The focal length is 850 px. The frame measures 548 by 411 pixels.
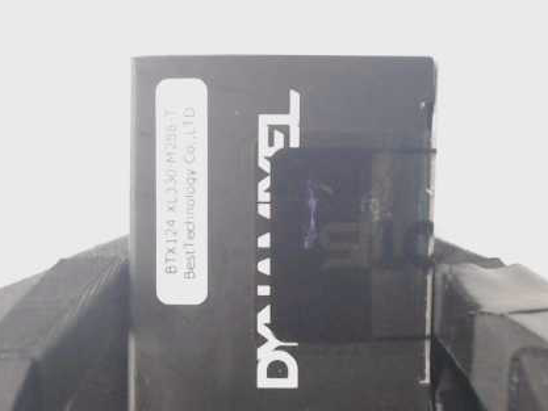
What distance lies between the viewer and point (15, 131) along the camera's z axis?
21.1 cm

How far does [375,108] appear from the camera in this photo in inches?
5.20

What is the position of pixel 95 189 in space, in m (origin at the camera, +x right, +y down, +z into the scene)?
(-0.044, -0.004, 0.209)

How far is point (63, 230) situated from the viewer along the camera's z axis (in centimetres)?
20.9

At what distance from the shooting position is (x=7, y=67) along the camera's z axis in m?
0.212

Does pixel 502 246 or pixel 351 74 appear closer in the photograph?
pixel 351 74

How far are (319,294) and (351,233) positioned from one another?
1.1cm

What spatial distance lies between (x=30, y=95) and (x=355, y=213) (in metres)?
0.112

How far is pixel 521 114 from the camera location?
0.200 meters

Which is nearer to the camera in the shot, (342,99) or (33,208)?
(342,99)

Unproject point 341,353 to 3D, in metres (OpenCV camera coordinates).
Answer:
(0.010, 0.023, 0.133)

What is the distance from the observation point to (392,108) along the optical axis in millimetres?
132

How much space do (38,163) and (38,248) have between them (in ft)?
0.070

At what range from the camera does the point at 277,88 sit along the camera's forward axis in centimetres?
13.2

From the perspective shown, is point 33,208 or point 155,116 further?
point 33,208

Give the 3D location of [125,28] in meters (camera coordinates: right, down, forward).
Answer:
(-0.037, -0.044, 0.211)

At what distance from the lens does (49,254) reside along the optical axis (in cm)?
20.9

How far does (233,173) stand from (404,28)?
0.088 m

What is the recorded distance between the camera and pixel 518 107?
0.656 ft

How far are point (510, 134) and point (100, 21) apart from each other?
102 millimetres
